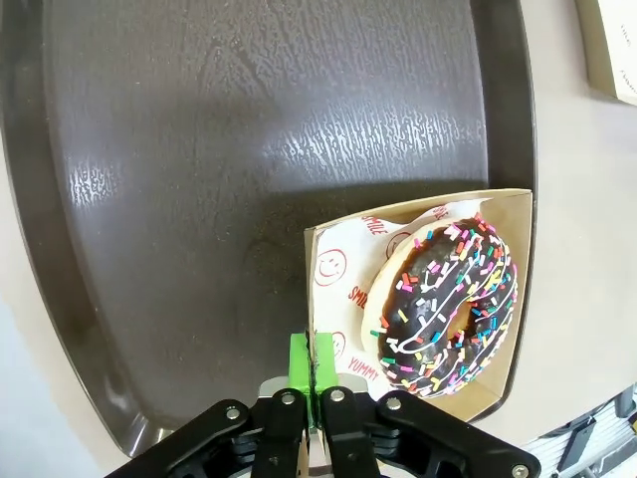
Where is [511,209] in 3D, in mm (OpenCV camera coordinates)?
(105, -18, 176)

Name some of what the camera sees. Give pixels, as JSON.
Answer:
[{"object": "paper-lined cardboard box", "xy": [343, 261]}]

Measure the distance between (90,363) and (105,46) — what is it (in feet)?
0.63

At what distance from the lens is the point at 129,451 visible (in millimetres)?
209

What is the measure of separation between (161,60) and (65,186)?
0.09 metres

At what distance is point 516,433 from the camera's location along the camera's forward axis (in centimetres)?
27.6

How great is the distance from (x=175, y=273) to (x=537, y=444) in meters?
0.70

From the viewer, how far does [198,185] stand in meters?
0.18

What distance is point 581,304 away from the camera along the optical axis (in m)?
0.24

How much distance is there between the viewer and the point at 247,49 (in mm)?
161

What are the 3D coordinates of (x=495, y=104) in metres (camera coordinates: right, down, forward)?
(0.100, -0.079, 0.176)

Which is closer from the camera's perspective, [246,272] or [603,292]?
[246,272]

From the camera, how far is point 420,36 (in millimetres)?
166

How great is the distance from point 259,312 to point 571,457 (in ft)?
2.75

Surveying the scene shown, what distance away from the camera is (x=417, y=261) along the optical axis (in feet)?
0.49

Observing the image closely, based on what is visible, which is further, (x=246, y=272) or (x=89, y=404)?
(x=89, y=404)

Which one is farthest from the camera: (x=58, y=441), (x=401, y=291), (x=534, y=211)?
(x=58, y=441)

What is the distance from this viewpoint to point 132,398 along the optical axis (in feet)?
0.71
